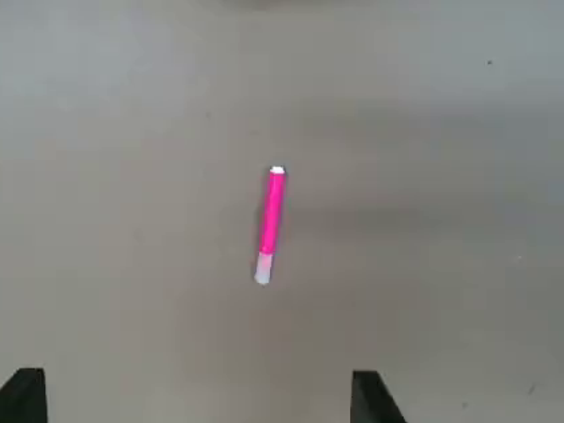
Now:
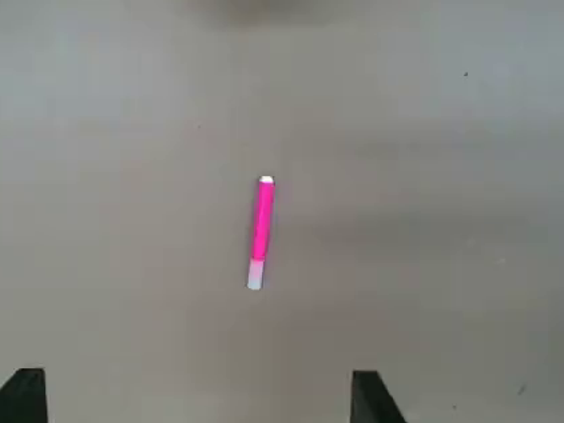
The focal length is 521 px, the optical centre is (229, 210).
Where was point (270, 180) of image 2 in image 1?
[281, 171]
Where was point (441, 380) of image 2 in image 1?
[451, 378]
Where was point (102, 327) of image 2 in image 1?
[103, 320]
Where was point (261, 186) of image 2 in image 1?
[271, 176]
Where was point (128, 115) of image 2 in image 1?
[133, 100]
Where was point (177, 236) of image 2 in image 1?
[182, 228]
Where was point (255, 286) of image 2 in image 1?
[263, 280]
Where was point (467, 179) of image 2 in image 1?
[485, 173]
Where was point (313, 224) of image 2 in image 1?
[324, 218]
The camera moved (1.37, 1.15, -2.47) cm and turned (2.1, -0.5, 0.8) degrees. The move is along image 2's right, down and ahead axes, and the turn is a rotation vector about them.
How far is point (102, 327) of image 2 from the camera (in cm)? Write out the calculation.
Same point in image 1: (103, 320)
Lens distortion: small
Corrected for the turn = (103, 320) rotated by (-2.1, 0.5, -0.8) degrees = (108, 342)
Disparity in y = 342 - 327 = 15 px
Pixels from centre = 342 - 210 = 132 px
Depth = (focal length · move down - pixels from centre · move ahead) / disparity = (521 · 1.15 - 132 · (-2.47)) / 15 = (599.15 - (-326.04)) / 15 = 925.19 / 15 = 61.7 cm
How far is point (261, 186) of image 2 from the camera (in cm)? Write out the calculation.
Same point in image 1: (271, 176)
Lens distortion: small
Corrected for the turn = (271, 176) rotated by (-2.1, 0.5, -0.8) degrees = (275, 195)
Disparity in x = 275 - 261 = 14 px
Pixels from centre = 275 - 229 = 46 px
Depth = (focal length · move right - pixels from centre · move ahead) / disparity = (521 · 1.37 - 46 · (-2.47)) / 14 = (713.77 - (-113.62)) / 14 = 827.39 / 14 = 59.1 cm
